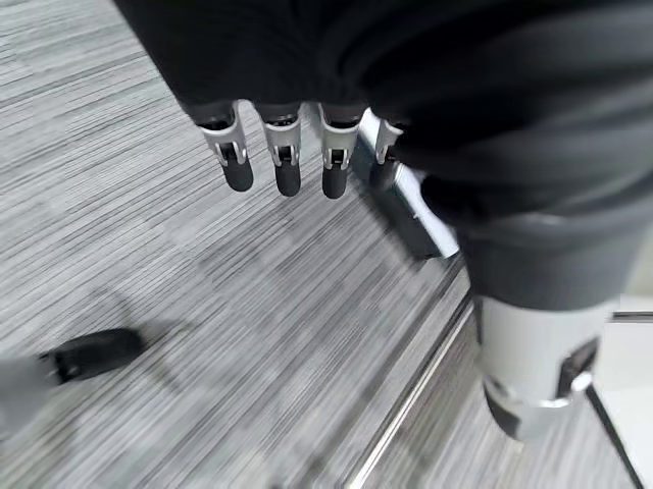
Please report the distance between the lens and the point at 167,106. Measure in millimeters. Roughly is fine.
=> 641 mm.
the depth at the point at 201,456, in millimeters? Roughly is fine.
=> That's 583 mm.
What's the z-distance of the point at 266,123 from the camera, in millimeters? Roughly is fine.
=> That's 145 mm.
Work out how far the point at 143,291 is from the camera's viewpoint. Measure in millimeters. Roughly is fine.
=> The point at 143,291 sits about 576 mm away.
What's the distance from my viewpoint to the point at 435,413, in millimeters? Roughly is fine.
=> Somewhere near 876 mm.
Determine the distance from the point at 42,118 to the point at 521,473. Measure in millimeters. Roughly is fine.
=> ~1516 mm
